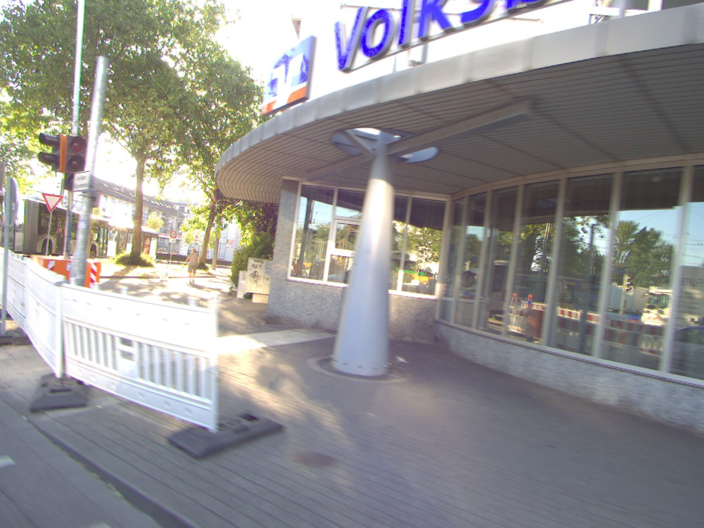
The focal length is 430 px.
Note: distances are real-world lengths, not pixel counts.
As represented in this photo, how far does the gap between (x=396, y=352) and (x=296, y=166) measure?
376 cm

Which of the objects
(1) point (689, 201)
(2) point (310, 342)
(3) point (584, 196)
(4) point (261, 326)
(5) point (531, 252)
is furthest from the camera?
(4) point (261, 326)

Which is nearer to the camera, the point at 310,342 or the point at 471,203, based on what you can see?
the point at 310,342

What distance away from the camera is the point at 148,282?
16.7 m

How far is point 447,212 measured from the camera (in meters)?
9.04

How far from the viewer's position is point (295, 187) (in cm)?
921

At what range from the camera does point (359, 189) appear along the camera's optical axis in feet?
29.9

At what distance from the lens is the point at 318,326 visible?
9.11 meters

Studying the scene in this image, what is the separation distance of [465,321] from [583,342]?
8.23 ft

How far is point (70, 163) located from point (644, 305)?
8637mm

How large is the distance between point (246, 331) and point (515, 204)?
537 centimetres

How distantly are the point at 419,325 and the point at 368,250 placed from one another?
344 centimetres

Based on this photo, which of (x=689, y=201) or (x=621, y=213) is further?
(x=621, y=213)

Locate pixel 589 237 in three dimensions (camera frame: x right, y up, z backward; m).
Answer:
(3.37, 0.36, -6.25)

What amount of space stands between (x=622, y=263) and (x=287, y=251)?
6.01m

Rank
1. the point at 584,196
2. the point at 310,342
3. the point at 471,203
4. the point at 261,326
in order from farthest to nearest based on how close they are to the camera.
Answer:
the point at 261,326 > the point at 471,203 > the point at 310,342 > the point at 584,196

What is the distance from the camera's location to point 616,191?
600 centimetres

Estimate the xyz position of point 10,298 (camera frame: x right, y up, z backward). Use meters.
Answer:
(-5.51, -0.53, -6.87)

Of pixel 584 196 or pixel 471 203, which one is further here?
pixel 471 203

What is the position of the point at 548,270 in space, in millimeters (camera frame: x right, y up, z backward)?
(3003, -105, -6731)

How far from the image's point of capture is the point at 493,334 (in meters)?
7.14

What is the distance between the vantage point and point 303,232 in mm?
9399

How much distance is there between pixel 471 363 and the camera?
291 inches
